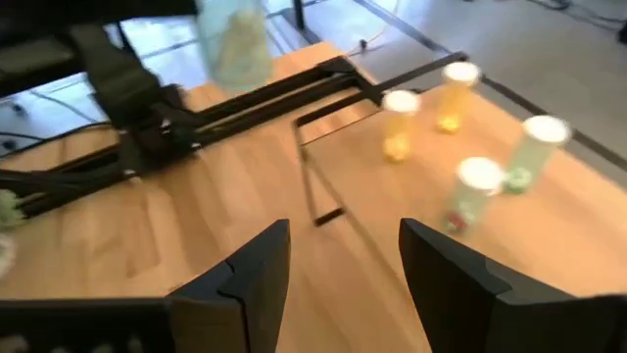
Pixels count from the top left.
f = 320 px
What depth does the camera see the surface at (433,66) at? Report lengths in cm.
32.7 cm
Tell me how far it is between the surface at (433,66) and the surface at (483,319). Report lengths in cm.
31.3 cm
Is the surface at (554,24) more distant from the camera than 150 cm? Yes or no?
yes
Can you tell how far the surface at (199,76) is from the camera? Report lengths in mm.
2214 mm
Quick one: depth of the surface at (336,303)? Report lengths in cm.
35.7 cm
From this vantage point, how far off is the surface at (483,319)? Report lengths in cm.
6.1 cm
